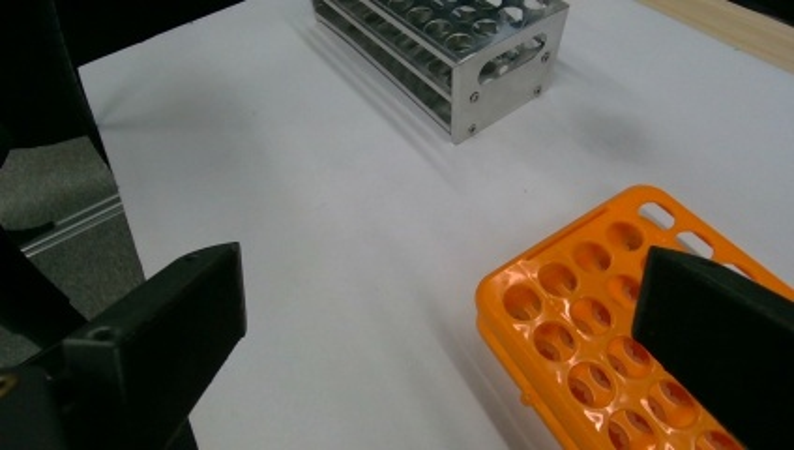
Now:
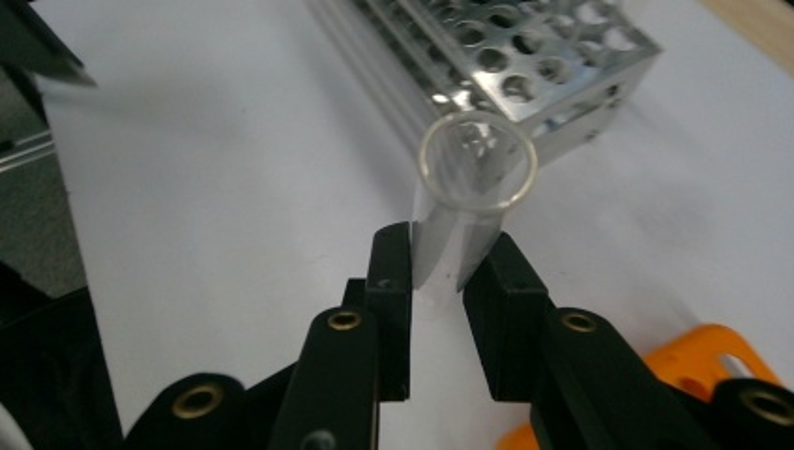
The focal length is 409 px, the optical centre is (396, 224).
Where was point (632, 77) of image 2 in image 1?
[552, 32]
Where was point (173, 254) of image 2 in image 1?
[201, 218]
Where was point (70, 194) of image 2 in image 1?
[118, 187]
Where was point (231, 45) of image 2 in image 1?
[242, 71]
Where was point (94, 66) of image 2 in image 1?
[135, 99]
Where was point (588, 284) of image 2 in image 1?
[548, 197]
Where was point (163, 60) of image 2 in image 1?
[189, 88]
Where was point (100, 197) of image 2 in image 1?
[141, 186]
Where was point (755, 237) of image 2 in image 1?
[687, 146]
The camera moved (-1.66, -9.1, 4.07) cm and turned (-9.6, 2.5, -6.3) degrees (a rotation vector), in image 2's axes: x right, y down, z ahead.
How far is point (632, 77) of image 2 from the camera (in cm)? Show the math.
Same point in image 1: (552, 32)
Lens distortion: small
Without the rotation = (552, 32) rotated by (9.6, -2.5, 6.3) degrees = (571, -35)
Parallax in y = -35 - 77 = -112 px
Pixels from centre = -35 - 224 = -259 px
Depth = (focal length * move down - pixels from centre * move ahead) / parallax = (409 * (-9.1) - (-259) * 4.07) / (-112) = (-3721.9 - (-1054.13)) / (-112) = -2667.77 / (-112) = 23.8 cm
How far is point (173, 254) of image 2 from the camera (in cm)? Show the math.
Same point in image 1: (201, 218)
Lens distortion: small
Without the rotation = (201, 218) rotated by (9.6, -2.5, 6.3) degrees = (180, 124)
Parallax in y = 124 - 254 = -130 px
Pixels from centre = 124 - 224 = -100 px
Depth = (focal length * move down - pixels from centre * move ahead) / parallax = (409 * (-9.1) - (-100) * 4.07) / (-130) = (-3721.9 - (-407)) / (-130) = -3314.9 / (-130) = 25.5 cm
